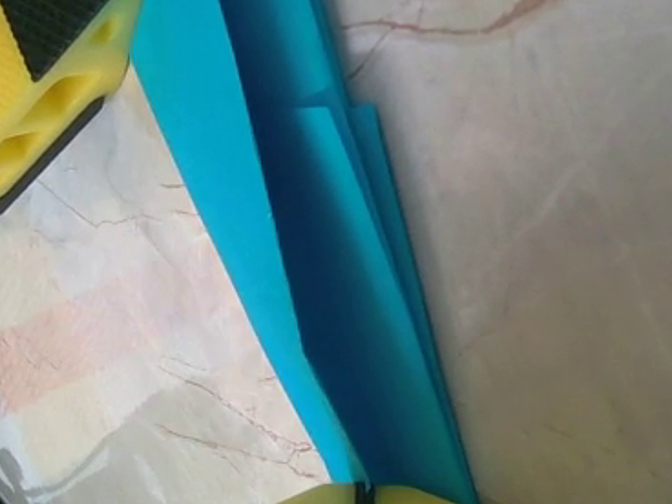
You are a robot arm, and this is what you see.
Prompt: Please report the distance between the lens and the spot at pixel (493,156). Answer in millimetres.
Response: 65

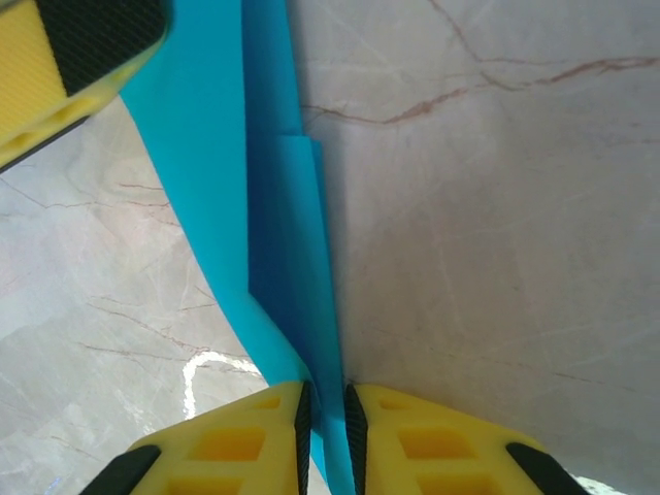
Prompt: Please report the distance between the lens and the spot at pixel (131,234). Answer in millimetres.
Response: 105

